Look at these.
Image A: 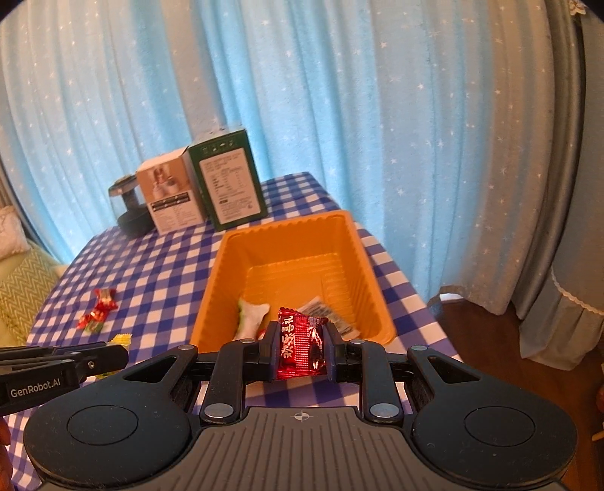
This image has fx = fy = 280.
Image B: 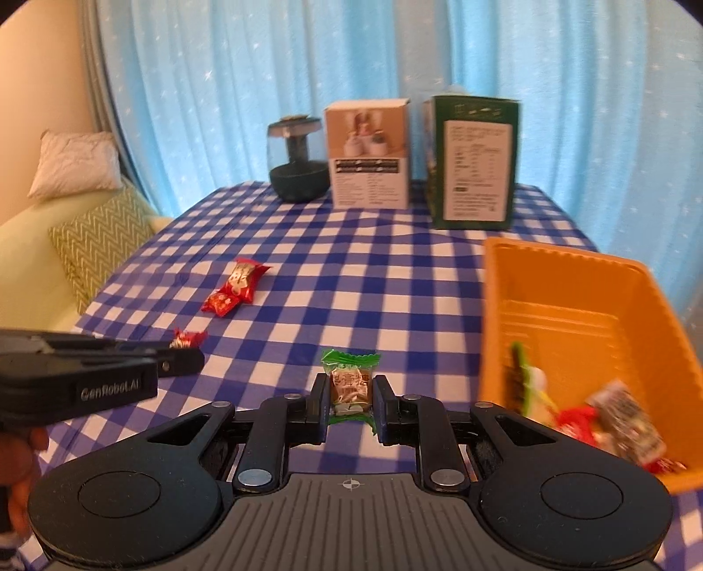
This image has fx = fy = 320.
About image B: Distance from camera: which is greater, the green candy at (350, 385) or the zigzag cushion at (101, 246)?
The more distant is the zigzag cushion.
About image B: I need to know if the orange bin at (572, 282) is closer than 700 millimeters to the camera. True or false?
true
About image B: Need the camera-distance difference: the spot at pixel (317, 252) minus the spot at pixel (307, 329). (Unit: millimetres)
112 millimeters.
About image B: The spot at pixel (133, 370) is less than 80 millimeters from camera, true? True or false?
false
